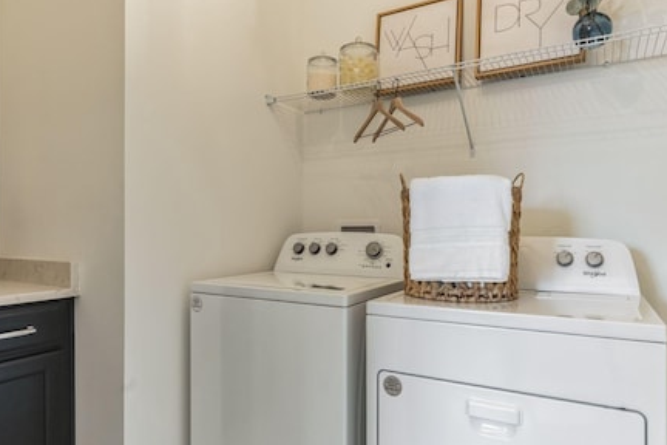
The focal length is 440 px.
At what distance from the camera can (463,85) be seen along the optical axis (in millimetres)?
1891

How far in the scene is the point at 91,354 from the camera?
5.00 ft

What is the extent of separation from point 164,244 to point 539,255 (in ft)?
4.28

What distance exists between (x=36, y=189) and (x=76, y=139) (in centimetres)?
31

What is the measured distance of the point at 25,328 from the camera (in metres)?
1.44

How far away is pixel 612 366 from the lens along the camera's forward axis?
39.3 inches

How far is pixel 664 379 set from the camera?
0.96 m

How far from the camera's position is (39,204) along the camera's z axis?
1.68m

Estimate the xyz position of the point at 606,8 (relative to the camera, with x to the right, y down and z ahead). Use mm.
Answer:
(985, -773, 1614)

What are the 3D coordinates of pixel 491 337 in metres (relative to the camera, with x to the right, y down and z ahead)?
(0.39, 0.29, 1.11)

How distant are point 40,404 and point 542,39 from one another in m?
2.20

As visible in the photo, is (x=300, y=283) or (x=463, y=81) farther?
(x=463, y=81)

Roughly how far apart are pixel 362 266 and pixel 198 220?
67 cm

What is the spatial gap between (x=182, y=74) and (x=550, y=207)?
149 cm

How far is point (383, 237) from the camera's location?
1.79m

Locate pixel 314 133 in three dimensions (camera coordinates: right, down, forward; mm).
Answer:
(-101, -460, 2293)

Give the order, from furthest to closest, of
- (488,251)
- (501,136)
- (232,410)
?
1. (501,136)
2. (232,410)
3. (488,251)

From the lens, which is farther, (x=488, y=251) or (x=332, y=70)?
(x=332, y=70)

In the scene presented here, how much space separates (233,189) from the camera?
1.88m

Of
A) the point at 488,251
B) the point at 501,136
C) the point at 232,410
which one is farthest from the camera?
the point at 501,136

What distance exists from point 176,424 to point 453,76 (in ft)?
5.63

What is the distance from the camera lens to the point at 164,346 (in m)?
1.58

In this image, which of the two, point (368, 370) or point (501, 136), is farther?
point (501, 136)
